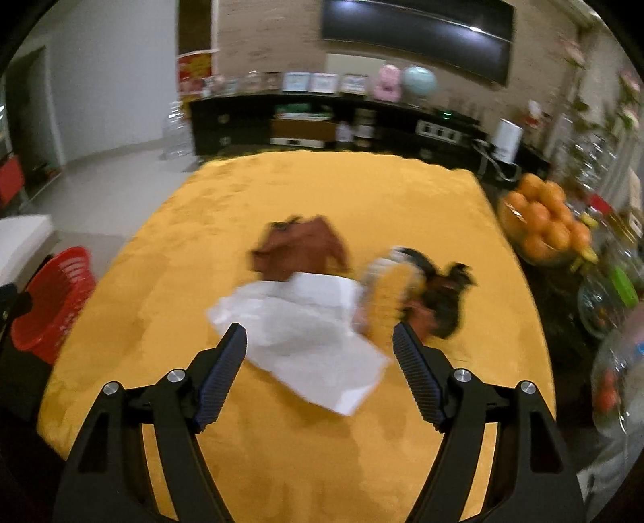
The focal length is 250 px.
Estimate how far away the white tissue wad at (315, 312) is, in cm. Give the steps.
Real span ≈ 9.6 cm
Edges: (272, 375), (340, 277)
Apparent span = √((340 − 272)² + (375 − 277)²) = 119 px
Distance from the camera = focal length × real span / apparent span = 250 × 9.6 / 119 = 20.2 cm
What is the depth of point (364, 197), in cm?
39.6
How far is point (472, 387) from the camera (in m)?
0.063
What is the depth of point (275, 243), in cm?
22.2
